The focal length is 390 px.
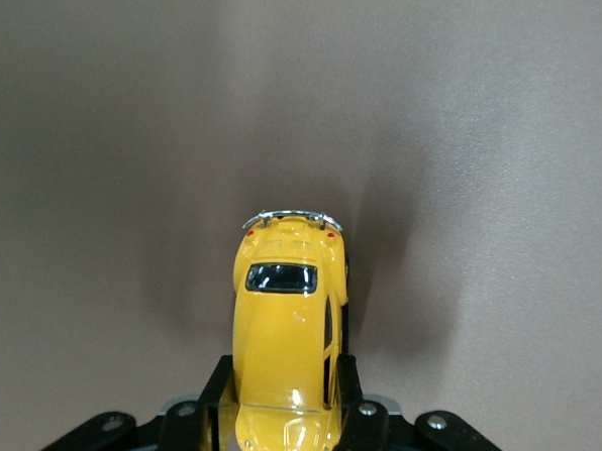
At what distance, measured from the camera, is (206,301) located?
17.8 centimetres

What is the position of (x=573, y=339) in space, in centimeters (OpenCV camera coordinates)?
(10.6, 4.5, 14.8)

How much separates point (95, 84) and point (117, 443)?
147 millimetres

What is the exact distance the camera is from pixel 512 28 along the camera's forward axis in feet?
0.46

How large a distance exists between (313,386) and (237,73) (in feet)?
0.41

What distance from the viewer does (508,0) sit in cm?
13.9

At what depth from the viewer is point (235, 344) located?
0.466ft

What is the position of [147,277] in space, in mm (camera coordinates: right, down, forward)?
(-71, 24, 182)

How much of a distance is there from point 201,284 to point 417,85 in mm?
124

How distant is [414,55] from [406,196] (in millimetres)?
54

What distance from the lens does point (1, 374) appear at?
0.21 m

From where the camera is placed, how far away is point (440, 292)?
0.16 m

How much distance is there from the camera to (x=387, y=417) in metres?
0.11

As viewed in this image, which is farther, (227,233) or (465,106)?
(227,233)

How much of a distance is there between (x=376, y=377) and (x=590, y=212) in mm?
106

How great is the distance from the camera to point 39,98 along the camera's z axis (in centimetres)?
18.3

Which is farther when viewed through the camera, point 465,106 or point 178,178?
point 178,178

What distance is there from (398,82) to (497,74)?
0.04 m

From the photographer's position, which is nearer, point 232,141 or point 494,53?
point 494,53

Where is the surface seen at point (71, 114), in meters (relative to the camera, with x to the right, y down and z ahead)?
(-0.105, -0.051, 0.180)

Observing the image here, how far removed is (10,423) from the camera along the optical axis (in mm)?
210
